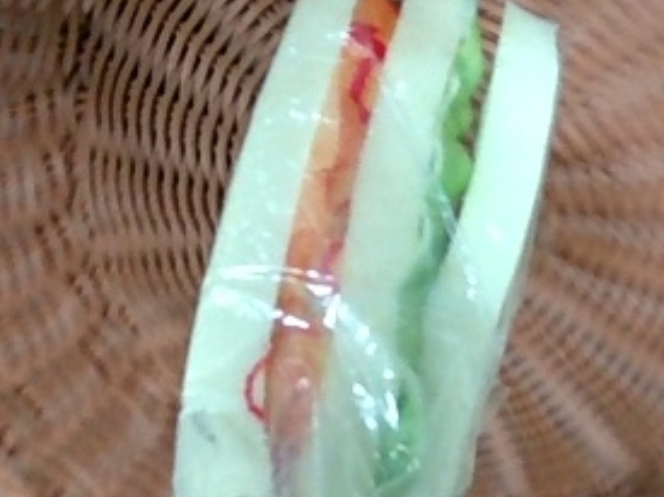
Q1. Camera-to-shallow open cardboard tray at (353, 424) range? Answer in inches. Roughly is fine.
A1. Shallow open cardboard tray not found.

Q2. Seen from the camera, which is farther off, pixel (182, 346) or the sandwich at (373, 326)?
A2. pixel (182, 346)

